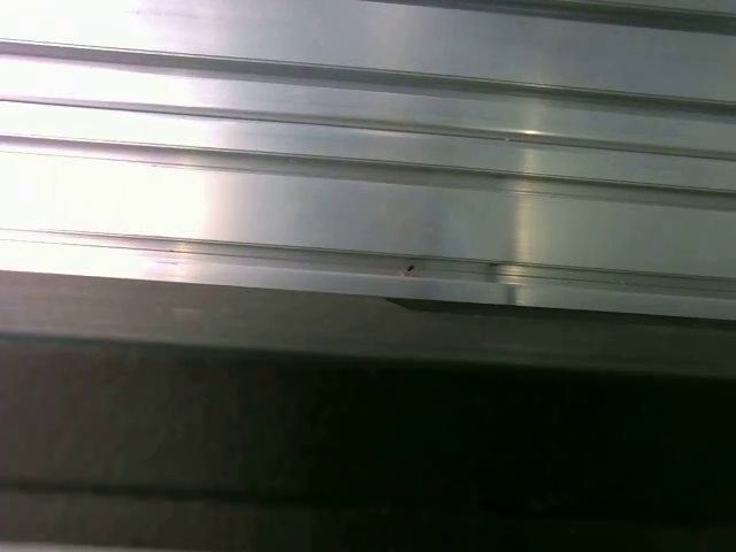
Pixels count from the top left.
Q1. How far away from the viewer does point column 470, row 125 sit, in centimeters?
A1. Point column 470, row 125 sits about 19.8 cm away.

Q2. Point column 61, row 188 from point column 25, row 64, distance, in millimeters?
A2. I'd say 50 mm.

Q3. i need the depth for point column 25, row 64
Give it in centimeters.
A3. I'd say 18.7 cm.

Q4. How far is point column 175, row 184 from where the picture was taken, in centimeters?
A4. Depth: 20.2 cm.

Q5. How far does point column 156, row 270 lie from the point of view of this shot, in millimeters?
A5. Roughly 208 mm.

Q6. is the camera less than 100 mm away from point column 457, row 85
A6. no

